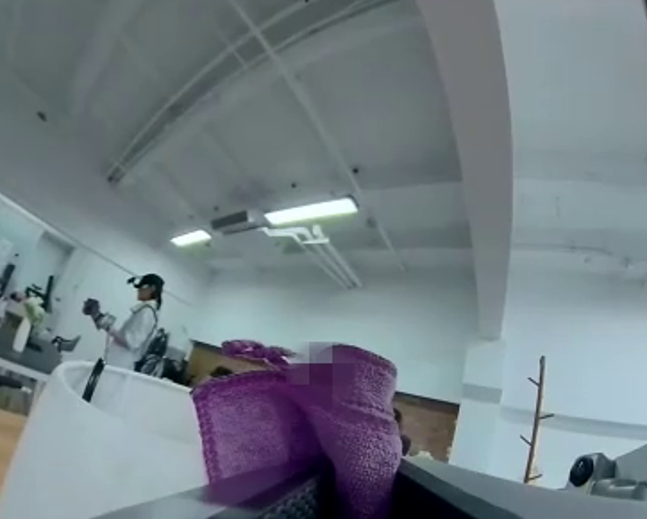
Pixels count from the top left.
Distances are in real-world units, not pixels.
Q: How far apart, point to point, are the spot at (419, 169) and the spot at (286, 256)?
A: 273.4 centimeters
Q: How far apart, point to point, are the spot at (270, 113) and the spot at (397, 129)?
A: 129.7 centimeters
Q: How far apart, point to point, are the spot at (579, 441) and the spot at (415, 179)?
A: 320.3 centimeters
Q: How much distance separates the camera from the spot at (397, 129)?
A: 242.7 centimeters
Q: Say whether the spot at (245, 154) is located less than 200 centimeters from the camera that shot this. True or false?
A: false
